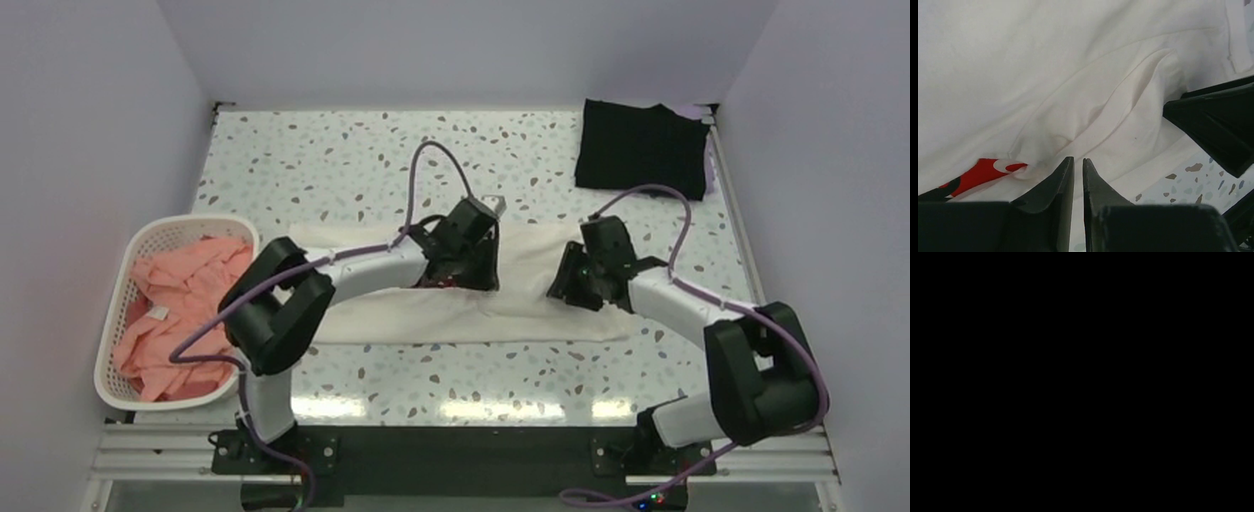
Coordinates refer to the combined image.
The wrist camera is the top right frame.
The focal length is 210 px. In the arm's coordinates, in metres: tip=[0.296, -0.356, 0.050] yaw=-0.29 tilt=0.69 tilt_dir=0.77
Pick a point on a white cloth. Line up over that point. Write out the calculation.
White cloth: pixel (1128, 105)
Spot straight below the gripper: (1067, 149)
Error right in the picture ≈ 0.059 m
Error up in the picture ≈ 0.034 m
Picture right, in the arm's axes = (cos(yaw), sin(yaw)) = (cos(-0.29), sin(-0.29)) = (0.958, -0.286)
Picture up, in the arm's axes = (-sin(yaw), cos(yaw)) = (0.286, 0.958)
Move = error right · picture right + error up · picture up = 0.059 · (0.958, -0.286) + 0.034 · (0.286, 0.958) = (0.066, 0.016) m
Target = tip + move = (0.296, -0.356) + (0.066, 0.016) = (0.362, -0.340) m
Length of the move = √(0.066² + 0.016²) = 0.068 m
Lined up before moving (within 0.02 m)? 0.068 ≥ 0.02, so no
